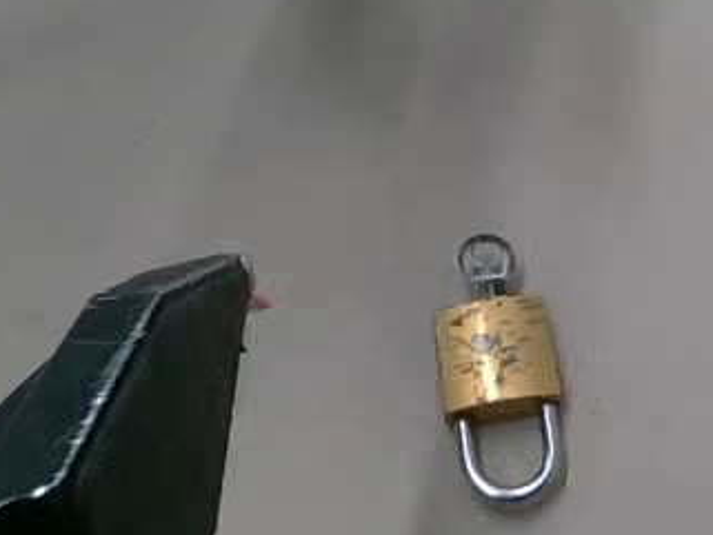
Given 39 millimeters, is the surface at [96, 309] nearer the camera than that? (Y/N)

N.

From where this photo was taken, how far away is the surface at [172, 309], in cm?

8.0

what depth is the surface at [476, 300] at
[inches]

6.9

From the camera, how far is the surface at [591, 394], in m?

0.166

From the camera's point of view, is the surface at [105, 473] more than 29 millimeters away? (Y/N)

Y.

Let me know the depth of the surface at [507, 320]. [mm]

173

